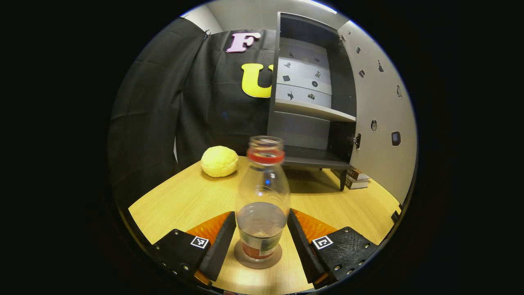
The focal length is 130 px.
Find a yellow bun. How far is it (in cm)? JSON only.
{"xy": [219, 161], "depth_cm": 47.2}
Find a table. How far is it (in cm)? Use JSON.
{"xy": [184, 205], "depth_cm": 29.1}
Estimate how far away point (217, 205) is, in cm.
32.7
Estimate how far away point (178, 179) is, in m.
0.43
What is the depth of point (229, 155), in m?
0.51
